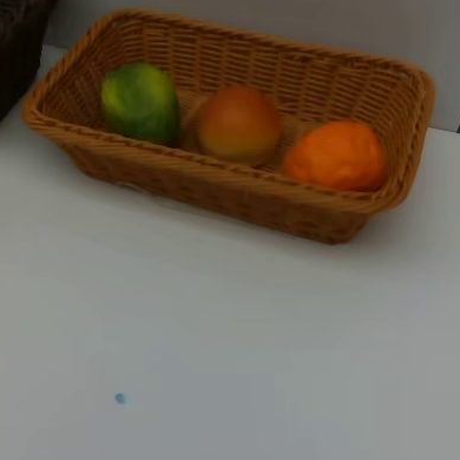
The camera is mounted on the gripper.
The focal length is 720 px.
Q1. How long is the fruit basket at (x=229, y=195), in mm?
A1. Somewhere around 281 mm.

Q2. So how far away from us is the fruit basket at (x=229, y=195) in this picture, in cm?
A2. Around 52.0 cm.

